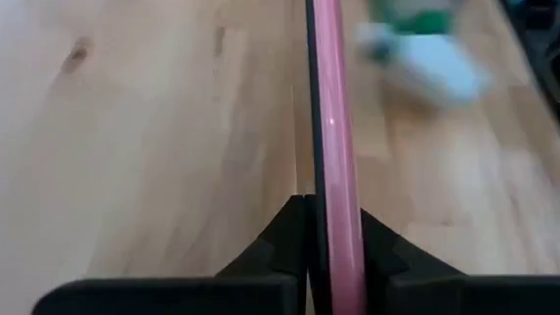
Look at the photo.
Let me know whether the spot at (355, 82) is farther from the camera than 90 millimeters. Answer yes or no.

Yes.

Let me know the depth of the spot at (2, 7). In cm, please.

18.1 centimeters.

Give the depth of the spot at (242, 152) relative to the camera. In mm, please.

164 millimeters.

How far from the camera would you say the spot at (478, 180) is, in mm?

188 millimeters.

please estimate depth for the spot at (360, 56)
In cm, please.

22.2 centimeters.

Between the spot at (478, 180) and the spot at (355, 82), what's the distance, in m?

0.097 meters.

